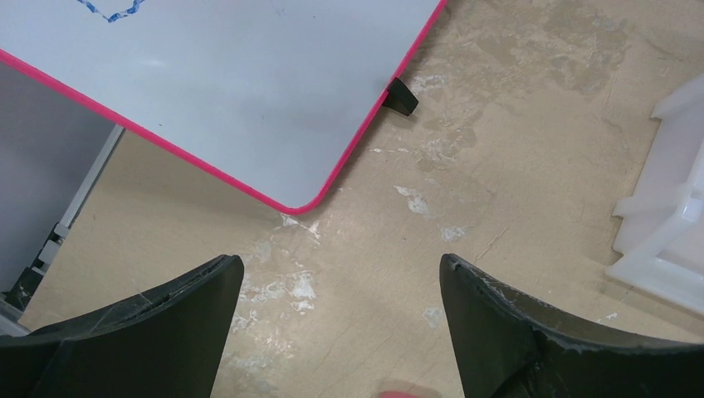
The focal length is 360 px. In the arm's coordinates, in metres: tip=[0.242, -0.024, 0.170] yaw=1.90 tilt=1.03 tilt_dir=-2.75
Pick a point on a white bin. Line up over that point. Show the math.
White bin: at (658, 242)
Where the gripper would land: (367, 267)
Offset right in the image ~ 0.189 m
Offset up in the image ~ 0.015 m
Image right, in the arm's axes = (cos(yaw), sin(yaw)) = (cos(1.90), sin(1.90)) = (-0.323, 0.946)
Image up, in the arm's axes = (-sin(yaw), cos(yaw)) = (-0.946, -0.323)
Move = offset right * image right + offset up * image up = 0.189 * (-0.323, 0.946) + 0.015 * (-0.946, -0.323) = (-0.075, 0.174) m
Goal = tip + move = (0.242, -0.024) + (-0.075, 0.174) = (0.167, 0.150) m
Distance to move = sqrt((-0.075)**2 + 0.174**2) = 0.189 m
Lined up before the move (within 0.02 m)? 0.189 >= 0.02, so no
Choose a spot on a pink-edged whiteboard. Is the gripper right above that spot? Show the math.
Pink-edged whiteboard: at (245, 80)
Where the gripper would land: (367, 267)
Offset right in the image ~ -0.076 m
Offset up in the image ~ 0.124 m
Image right, in the arm's axes = (cos(yaw), sin(yaw)) = (cos(1.90), sin(1.90)) = (-0.323, 0.946)
Image up, in the arm's axes = (-sin(yaw), cos(yaw)) = (-0.946, -0.323)
Move = offset right * image right + offset up * image up = -0.076 * (-0.323, 0.946) + 0.124 * (-0.946, -0.323) = (-0.093, -0.112) m
Goal = tip + move = (0.242, -0.024) + (-0.093, -0.112) = (0.149, -0.136) m
Distance to move = sqrt((-0.093)**2 + (-0.112)**2) = 0.146 m
Lined up (within 0.02 m)? 0.146 >= 0.02, so no
